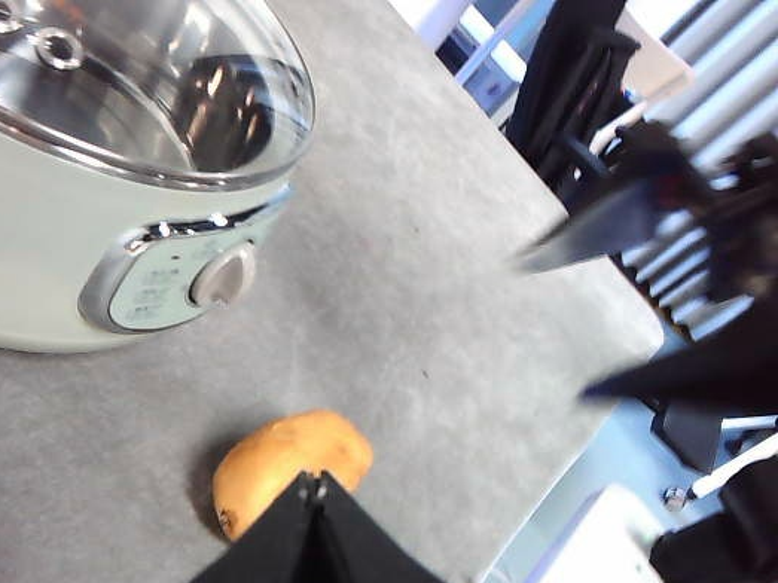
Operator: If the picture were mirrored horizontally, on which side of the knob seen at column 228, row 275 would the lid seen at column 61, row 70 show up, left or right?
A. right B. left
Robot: A
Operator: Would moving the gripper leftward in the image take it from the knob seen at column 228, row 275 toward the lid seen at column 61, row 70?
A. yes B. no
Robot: A
